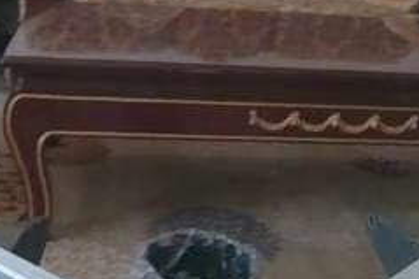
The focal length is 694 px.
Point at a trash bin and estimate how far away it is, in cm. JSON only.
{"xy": [202, 255], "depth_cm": 136.7}
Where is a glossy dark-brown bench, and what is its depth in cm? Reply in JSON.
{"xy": [312, 71], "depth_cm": 170.9}
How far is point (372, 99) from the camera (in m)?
1.78
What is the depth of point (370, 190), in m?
2.29
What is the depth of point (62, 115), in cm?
169.4
